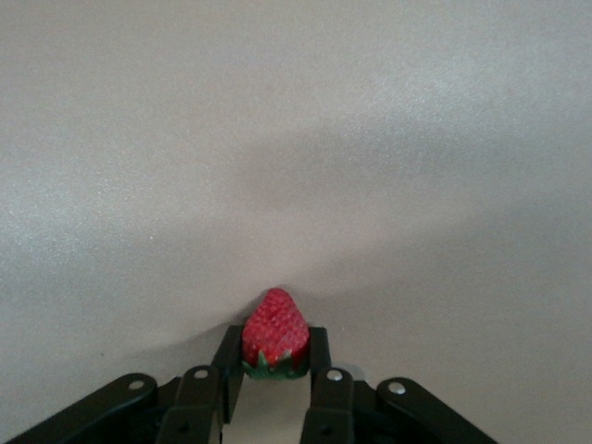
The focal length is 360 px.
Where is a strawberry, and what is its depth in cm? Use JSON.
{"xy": [276, 337], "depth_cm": 14.0}
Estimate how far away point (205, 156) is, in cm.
15.0
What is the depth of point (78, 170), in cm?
14.5
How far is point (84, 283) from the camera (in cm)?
15.1
